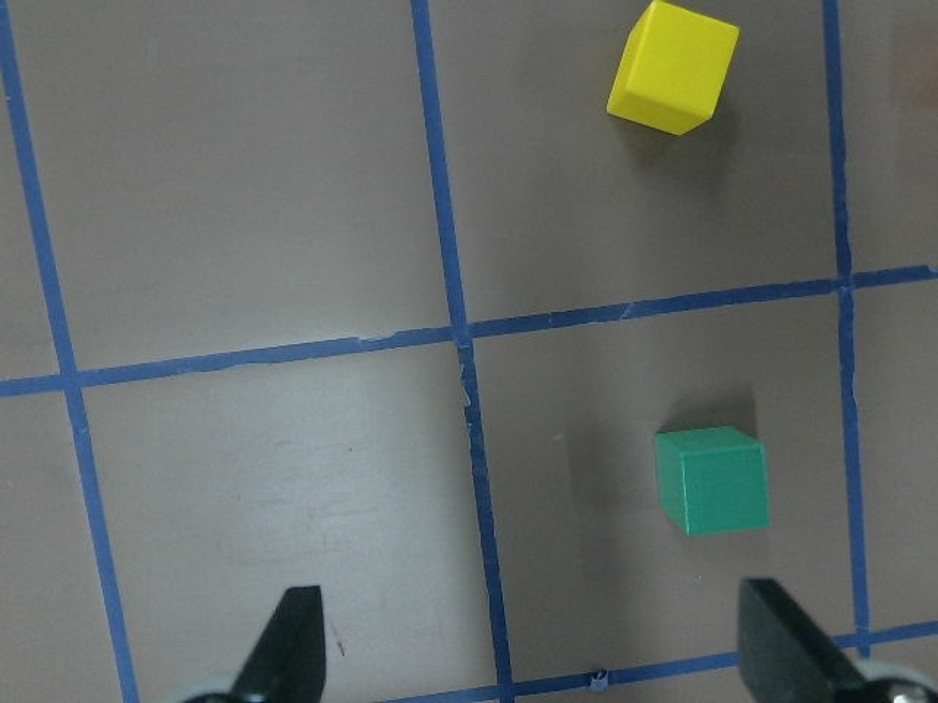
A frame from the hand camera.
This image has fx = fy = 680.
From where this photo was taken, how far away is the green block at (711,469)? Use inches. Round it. 15 inches
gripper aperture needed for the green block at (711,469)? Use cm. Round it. 7 centimeters
